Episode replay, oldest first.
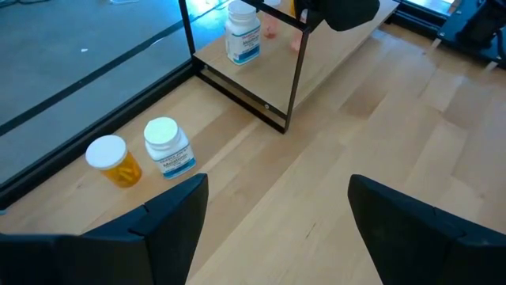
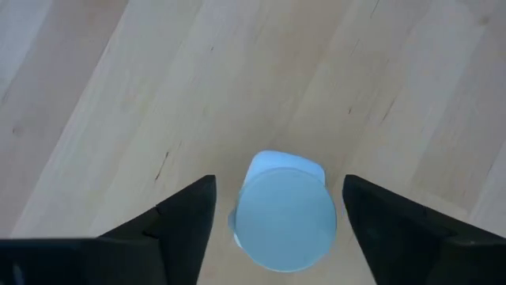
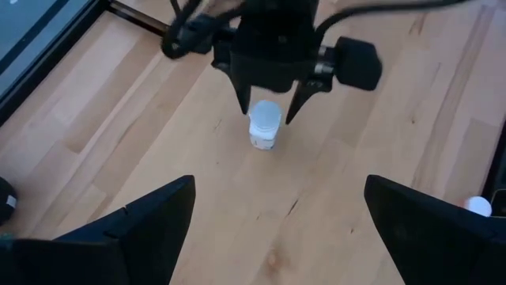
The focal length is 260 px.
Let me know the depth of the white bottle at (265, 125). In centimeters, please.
32.4
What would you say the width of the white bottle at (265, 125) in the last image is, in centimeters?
4.0
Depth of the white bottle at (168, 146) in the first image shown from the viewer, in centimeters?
29.8
